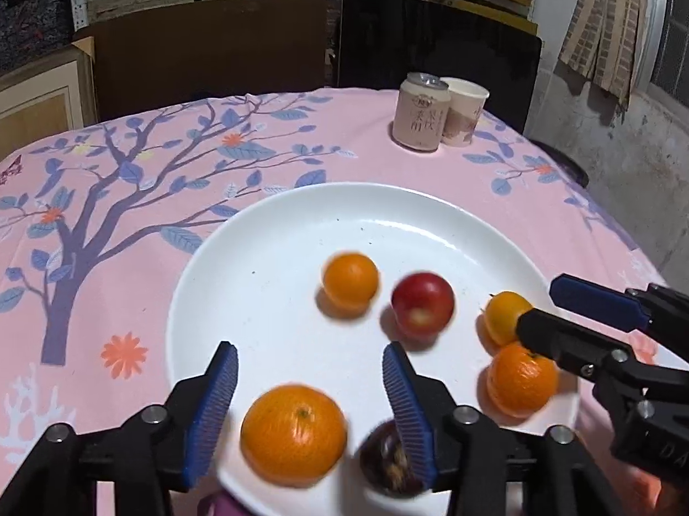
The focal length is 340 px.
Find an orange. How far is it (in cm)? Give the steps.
Location: (350, 281)
Opposite edges: (337, 255), (366, 309)
Span in pixels = √((366 − 337)² + (309 − 255)²) = 61 px
Physical span ≈ 3.7 cm
Distance = focal length × physical span / span in pixels = 340 × 3.7 / 61 = 20.6 cm
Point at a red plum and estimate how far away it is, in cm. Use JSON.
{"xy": [423, 306], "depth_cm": 18.0}
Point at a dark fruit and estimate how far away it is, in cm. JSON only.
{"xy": [389, 460], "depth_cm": 13.4}
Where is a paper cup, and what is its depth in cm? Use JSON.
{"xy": [466, 118], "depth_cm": 38.4}
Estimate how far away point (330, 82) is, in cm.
114.2
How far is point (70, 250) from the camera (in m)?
0.246
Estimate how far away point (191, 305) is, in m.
0.186
